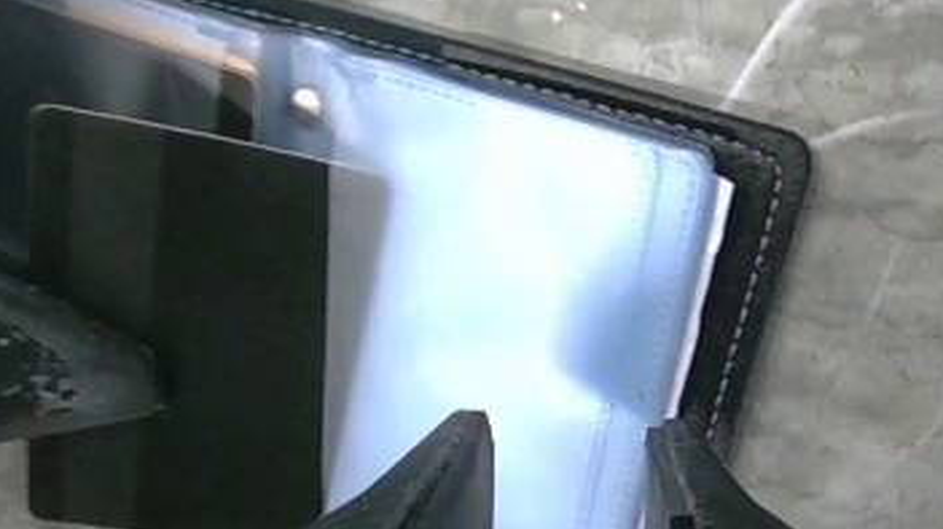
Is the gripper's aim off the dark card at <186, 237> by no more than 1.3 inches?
Nope
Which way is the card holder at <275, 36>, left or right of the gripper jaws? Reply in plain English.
The answer is left.
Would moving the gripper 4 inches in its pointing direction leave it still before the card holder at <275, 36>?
Nope
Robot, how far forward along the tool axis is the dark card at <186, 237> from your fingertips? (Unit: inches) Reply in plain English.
1.4 inches or so.
